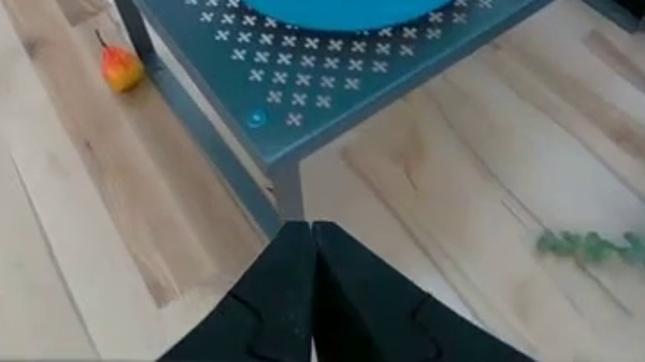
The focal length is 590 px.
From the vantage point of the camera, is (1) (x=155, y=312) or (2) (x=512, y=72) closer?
(1) (x=155, y=312)

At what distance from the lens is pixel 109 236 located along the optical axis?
1.263 feet

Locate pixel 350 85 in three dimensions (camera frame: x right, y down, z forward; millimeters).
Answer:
(12, -44, 270)

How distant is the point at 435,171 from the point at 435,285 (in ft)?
0.257

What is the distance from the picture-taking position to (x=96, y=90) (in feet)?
1.454

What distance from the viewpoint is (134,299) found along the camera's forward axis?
1.196ft

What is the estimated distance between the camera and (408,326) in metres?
0.069

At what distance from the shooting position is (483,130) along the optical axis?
1.364ft

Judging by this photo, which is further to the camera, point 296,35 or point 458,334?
point 296,35

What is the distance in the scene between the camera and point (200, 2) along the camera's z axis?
11.73 inches

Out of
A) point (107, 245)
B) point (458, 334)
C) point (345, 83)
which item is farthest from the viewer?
point (107, 245)

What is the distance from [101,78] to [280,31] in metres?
0.225

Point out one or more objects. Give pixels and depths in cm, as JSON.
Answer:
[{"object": "perforated metal stand", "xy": [373, 44], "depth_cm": 28.0}]

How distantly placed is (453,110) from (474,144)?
3.1cm

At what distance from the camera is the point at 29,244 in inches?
15.07

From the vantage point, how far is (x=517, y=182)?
0.396 m

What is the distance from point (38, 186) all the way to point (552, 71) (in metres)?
0.381

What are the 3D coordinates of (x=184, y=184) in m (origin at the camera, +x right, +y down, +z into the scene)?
(-0.097, 0.002, 0.402)
